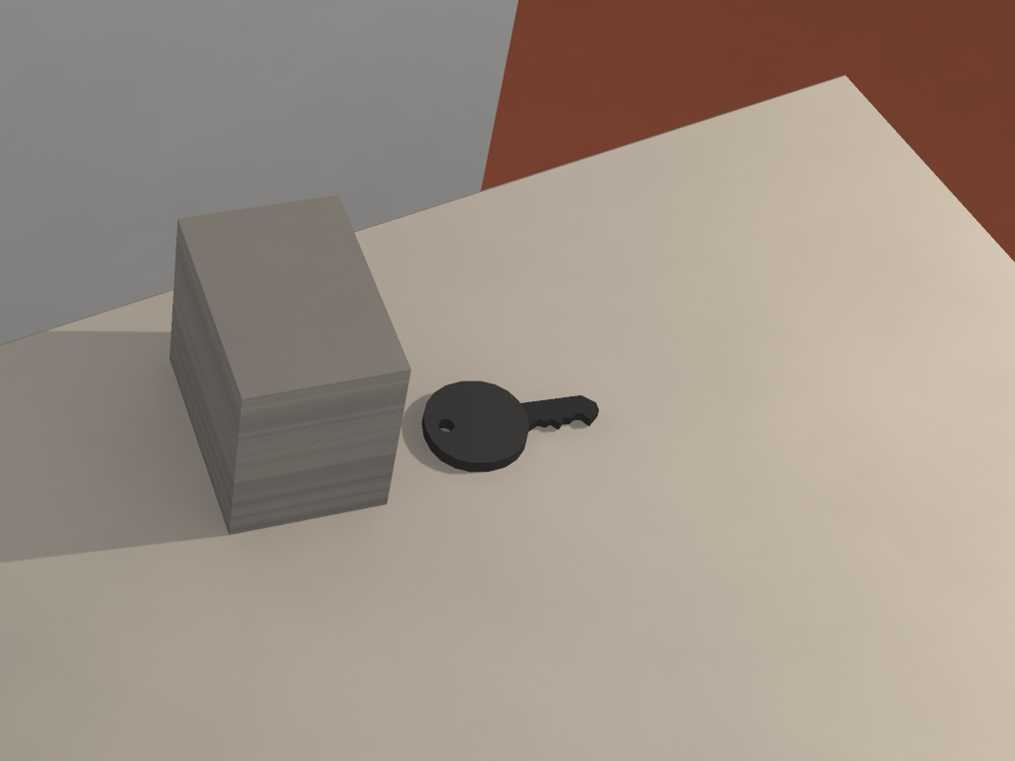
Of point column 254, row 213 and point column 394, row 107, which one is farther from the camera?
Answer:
point column 394, row 107
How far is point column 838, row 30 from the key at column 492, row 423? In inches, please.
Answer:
60.5 inches
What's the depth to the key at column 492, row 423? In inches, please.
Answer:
22.4 inches
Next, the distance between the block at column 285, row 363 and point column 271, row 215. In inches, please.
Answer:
1.8 inches
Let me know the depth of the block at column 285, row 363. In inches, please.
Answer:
20.2 inches
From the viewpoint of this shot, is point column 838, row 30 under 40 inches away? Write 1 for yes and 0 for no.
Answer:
0
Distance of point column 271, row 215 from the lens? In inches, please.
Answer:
21.3 inches
